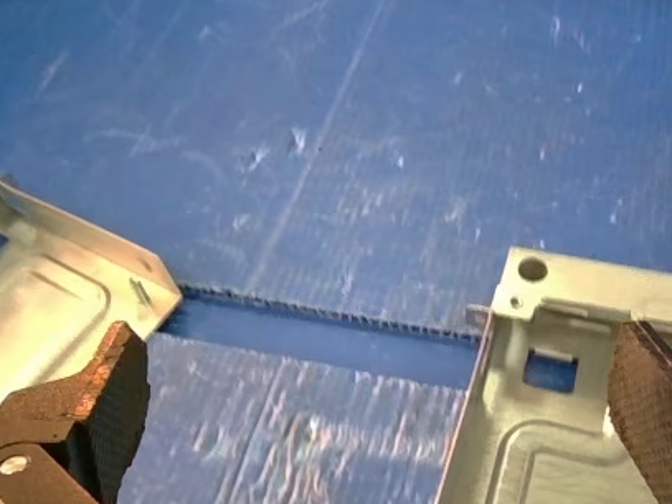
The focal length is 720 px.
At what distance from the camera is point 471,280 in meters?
0.240

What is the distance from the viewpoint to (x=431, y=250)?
251mm

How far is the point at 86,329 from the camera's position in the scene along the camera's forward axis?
24.5 cm

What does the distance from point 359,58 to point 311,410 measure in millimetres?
176

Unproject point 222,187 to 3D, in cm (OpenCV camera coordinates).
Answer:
(-4.5, -2.5, 28.5)

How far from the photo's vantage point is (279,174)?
28.6 cm

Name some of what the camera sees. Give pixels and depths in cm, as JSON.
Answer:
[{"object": "box floor", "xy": [484, 109], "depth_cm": 29.6}]

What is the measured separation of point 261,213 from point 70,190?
8.6 cm

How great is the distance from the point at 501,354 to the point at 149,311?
0.118m

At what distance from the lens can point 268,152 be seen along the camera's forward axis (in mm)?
295

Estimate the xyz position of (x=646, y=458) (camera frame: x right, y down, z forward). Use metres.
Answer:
(0.058, 0.039, 0.133)

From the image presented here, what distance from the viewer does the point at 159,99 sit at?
0.329 m

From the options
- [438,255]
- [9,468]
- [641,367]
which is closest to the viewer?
[9,468]

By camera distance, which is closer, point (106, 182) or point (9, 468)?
point (9, 468)

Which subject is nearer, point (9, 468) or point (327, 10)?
point (9, 468)

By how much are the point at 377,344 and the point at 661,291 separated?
8.4 centimetres

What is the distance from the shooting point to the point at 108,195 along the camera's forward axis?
0.959ft

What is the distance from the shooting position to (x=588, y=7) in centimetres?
33.1
